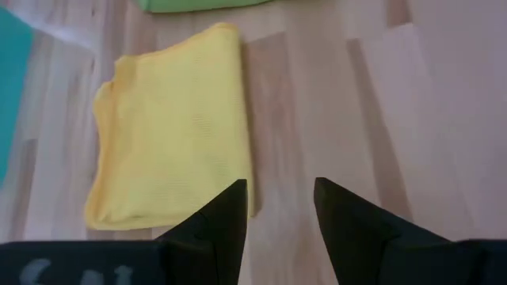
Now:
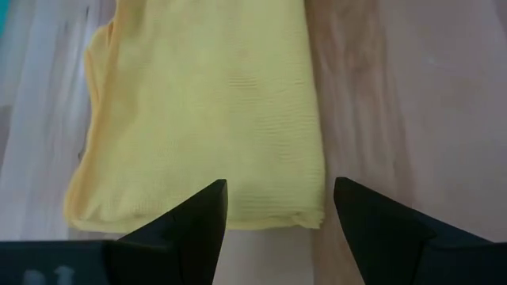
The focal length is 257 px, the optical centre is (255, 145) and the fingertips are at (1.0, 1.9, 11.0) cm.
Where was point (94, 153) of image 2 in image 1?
[104, 173]
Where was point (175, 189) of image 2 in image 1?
[160, 197]
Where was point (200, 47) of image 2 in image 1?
[174, 100]
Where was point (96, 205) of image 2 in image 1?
[107, 210]
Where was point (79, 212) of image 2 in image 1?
[96, 216]
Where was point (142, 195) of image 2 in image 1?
[138, 202]
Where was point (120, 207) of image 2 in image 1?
[123, 211]
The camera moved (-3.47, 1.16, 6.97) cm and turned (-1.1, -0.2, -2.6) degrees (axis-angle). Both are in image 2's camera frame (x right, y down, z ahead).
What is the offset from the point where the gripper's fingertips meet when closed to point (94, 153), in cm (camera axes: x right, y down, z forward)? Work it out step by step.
Same point in image 1: (104, 173)
Lens distortion: small
Corrected for the turn = (104, 173) rotated by (1.1, 0.2, 2.6) degrees = (104, 161)
Disparity in x = 104 - 94 = 10 px
Pixels from centre = 104 - 255 = -151 px
Depth = (focal length × move right - pixels from centre × move ahead) / disparity = (257 × (-3.47) - (-151) × 6.97) / 10 = (-891.79 - (-1052.47)) / 10 = 160.68 / 10 = 16.1 cm
Right of the camera = (x - centre x) × depth / focal length = (94 - 255) × 16.1 / 257 = -10.1 cm
Down from the camera = (y - centre y) × depth / focal length = (153 - 145) × 16.1 / 257 = 0.5 cm
From the fingertips = (right, down, depth) - fingertips = (-10.1, 0.5, 16.1) - (1.0, 1.9, 11.0) = (-11.1, -1.4, 5.1) cm
Between the fingers? no
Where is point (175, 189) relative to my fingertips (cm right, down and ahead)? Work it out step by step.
Same point in image 1: (160, 197)
Lens distortion: small
Corrected for the turn = (160, 197) rotated by (1.1, 0.2, 2.6) degrees = (159, 188)
Disparity in x = 159 - 175 = -16 px
Pixels from centre = 159 - 255 = -96 px
Depth = (focal length × move right - pixels from centre × move ahead) / disparity = (257 × (-3.47) - (-96) × 6.97) / (-16) = (-891.79 - (-669.12)) / (-16) = -222.67 / (-16) = 13.9 cm
Right of the camera = (x - centre x) × depth / focal length = (175 - 255) × 13.9 / 257 = -4.3 cm
Down from the camera = (y - centre y) × depth / focal length = (189 - 145) × 13.9 / 257 = 2.4 cm
From the fingertips = (right, down, depth) - fingertips = (-4.3, 2.4, 13.9) - (1.0, 1.9, 11.0) = (-5.3, 0.5, 2.9) cm
Between the fingers? no
